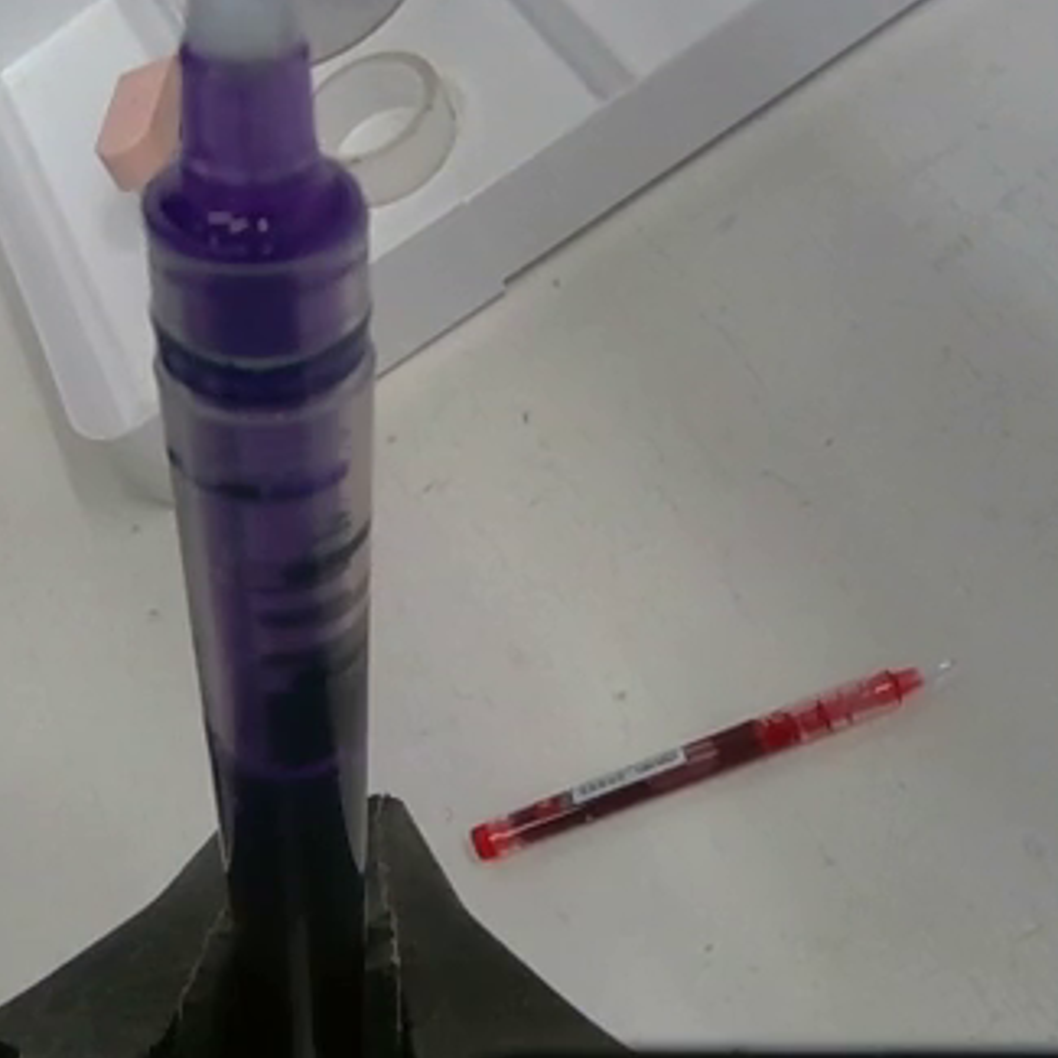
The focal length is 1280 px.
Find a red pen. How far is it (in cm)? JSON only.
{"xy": [815, 717], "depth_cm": 30.8}
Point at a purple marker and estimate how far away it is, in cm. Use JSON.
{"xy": [258, 219], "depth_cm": 5.0}
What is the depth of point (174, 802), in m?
0.38
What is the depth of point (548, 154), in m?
0.36
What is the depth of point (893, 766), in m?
0.30
